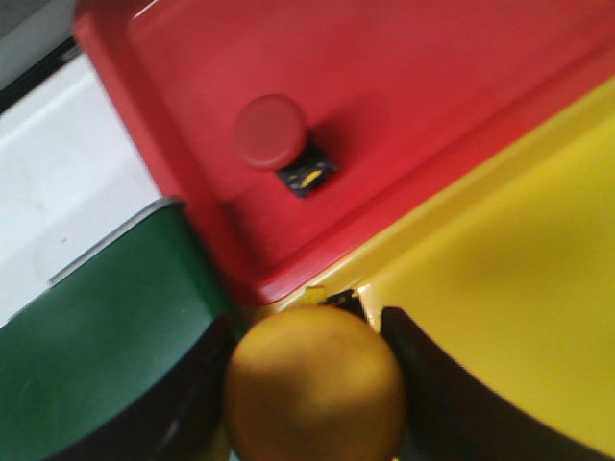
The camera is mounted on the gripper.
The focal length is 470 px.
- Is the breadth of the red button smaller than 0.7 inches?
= no
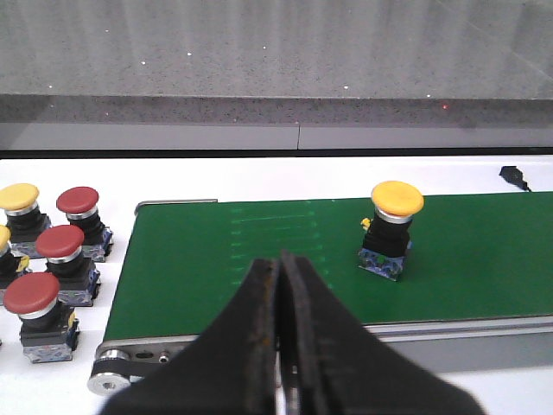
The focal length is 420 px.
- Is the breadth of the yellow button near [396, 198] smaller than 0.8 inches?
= no
